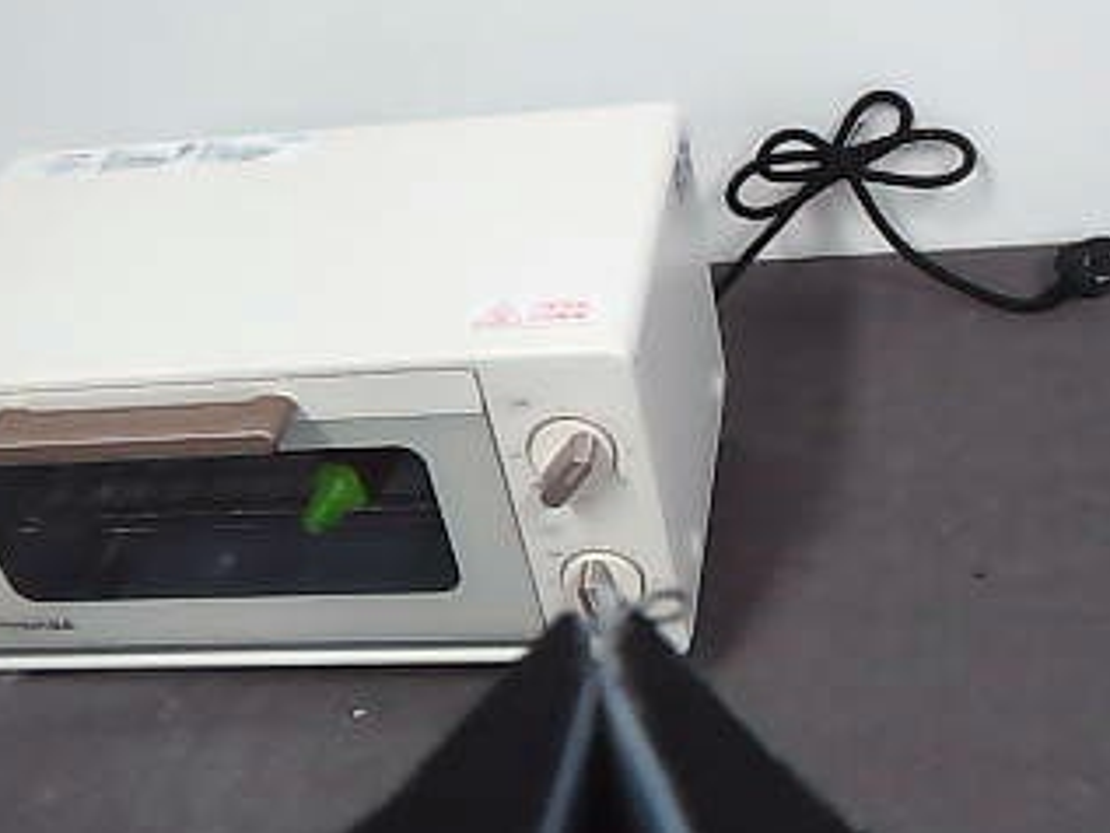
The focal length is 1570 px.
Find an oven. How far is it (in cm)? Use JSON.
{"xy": [281, 390], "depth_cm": 64.7}
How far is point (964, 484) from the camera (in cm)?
82.8
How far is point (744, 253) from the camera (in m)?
0.979
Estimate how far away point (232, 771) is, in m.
0.737
